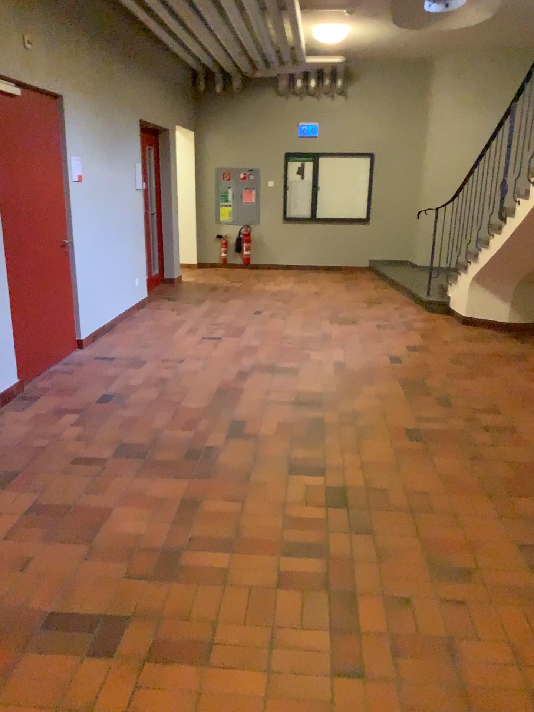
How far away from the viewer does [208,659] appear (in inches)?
76.1

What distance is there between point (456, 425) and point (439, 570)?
61.6 inches

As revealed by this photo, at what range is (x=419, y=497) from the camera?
2.93m

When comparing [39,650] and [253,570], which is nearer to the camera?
[39,650]

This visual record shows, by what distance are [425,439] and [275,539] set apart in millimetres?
1398

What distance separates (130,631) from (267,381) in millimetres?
2724

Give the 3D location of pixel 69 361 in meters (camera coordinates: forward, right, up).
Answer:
(4.97, -1.65, -0.11)

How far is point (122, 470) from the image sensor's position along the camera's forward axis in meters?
3.18

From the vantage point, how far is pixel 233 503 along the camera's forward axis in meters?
2.88

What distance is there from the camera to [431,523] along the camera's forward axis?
2.72 metres

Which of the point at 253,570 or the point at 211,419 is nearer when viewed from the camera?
the point at 253,570

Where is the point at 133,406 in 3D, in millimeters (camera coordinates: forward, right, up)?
(4078, -914, -400)

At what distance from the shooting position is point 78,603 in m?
2.16

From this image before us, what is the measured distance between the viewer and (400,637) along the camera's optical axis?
80.1 inches

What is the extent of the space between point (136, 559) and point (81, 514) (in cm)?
46

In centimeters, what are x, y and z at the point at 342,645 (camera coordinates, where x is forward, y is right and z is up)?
(200, 26, -100)

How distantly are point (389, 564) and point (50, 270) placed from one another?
3.60 metres

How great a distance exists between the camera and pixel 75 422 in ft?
12.4

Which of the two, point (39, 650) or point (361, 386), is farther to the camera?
point (361, 386)

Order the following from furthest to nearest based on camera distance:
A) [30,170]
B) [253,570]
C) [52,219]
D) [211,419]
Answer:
[52,219]
[30,170]
[211,419]
[253,570]

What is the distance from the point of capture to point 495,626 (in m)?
2.09

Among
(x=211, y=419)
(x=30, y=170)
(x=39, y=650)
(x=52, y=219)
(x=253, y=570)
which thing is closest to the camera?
(x=39, y=650)

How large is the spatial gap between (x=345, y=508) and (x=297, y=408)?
1307 millimetres
